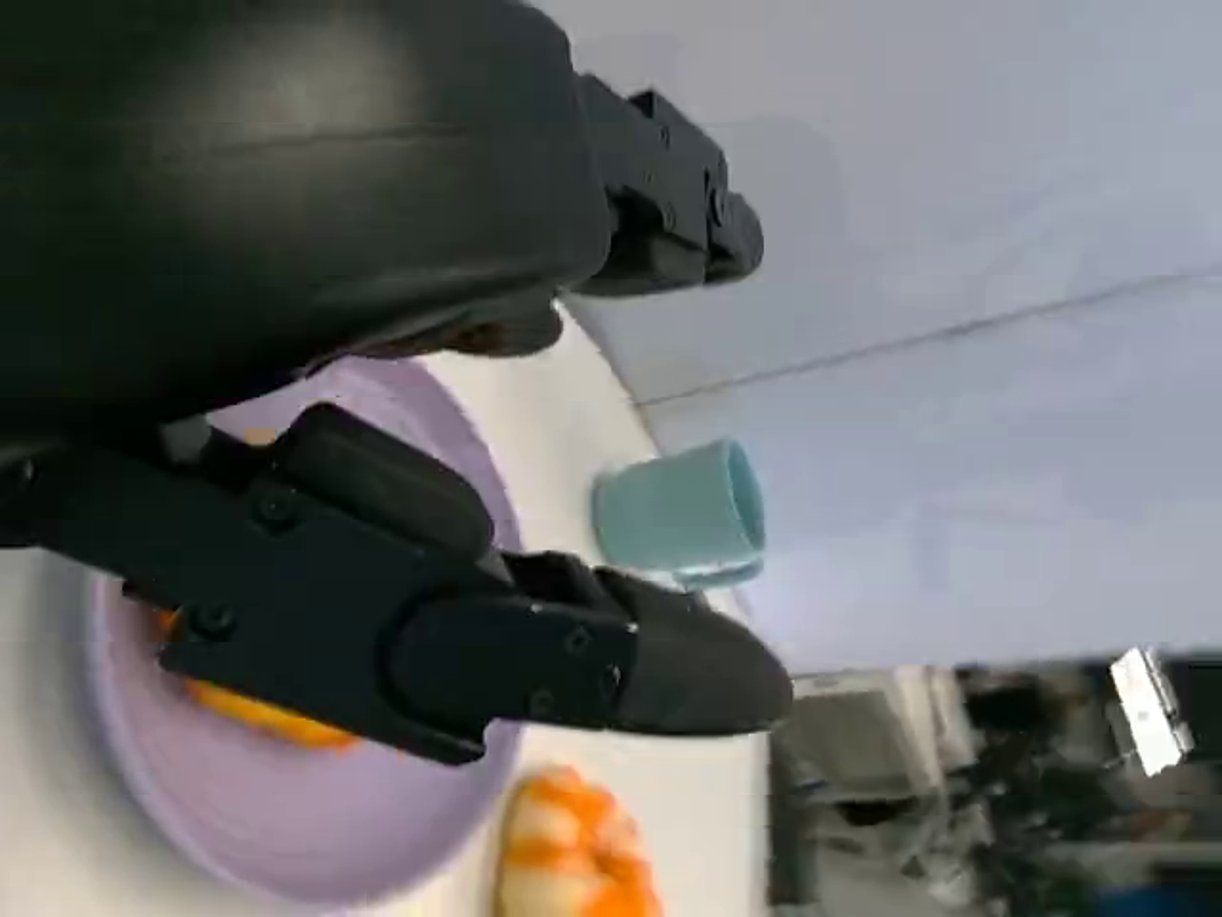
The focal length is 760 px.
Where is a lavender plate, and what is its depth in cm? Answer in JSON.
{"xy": [316, 830], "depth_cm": 24.4}
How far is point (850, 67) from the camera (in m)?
0.406
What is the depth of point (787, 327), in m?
0.525
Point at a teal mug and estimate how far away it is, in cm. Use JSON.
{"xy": [680, 514], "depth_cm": 46.3}
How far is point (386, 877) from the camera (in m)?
0.242
